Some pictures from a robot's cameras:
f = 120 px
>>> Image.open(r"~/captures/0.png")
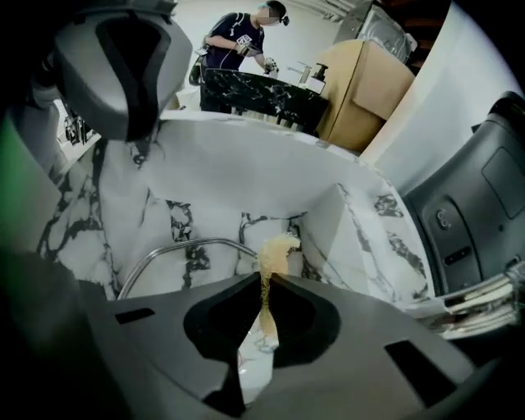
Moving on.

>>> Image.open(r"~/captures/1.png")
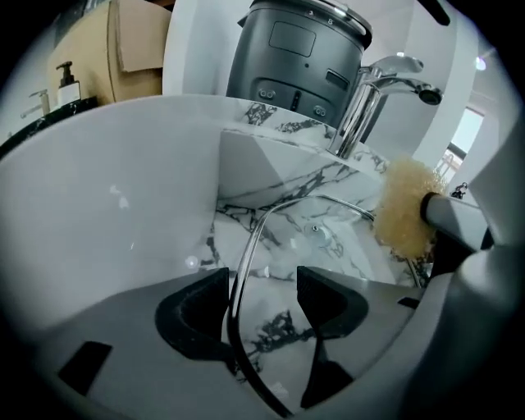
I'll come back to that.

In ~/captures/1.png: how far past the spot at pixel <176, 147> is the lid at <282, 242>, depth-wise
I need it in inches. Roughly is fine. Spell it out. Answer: five inches
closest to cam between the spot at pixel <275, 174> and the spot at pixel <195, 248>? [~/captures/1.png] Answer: the spot at pixel <195, 248>
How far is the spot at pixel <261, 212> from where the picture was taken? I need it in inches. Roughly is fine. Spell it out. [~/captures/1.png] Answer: nine inches
